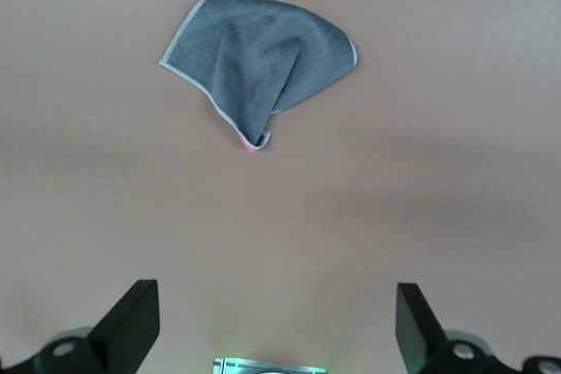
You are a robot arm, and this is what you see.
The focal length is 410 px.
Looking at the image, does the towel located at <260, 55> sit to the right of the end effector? Nope
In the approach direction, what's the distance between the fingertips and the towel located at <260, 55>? 39.1 cm ahead.
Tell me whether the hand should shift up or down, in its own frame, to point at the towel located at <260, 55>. The gripper should go up.
